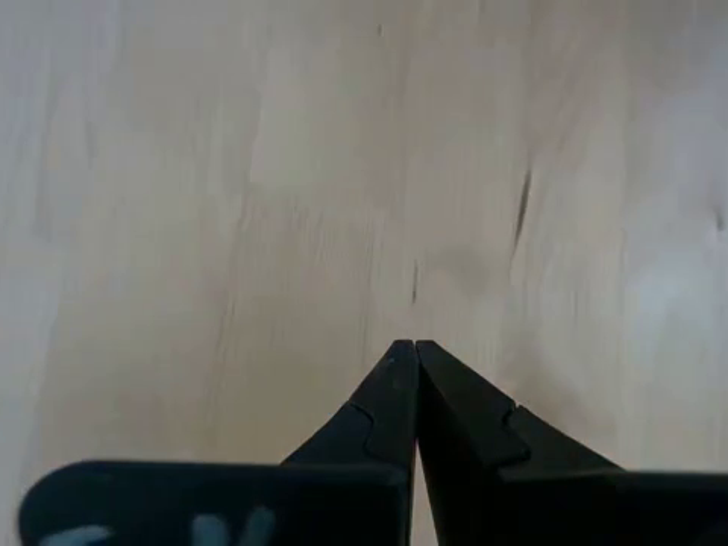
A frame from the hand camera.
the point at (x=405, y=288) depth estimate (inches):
6.5
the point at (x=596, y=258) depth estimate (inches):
7.2
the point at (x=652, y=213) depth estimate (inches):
7.6
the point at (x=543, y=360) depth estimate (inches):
6.8
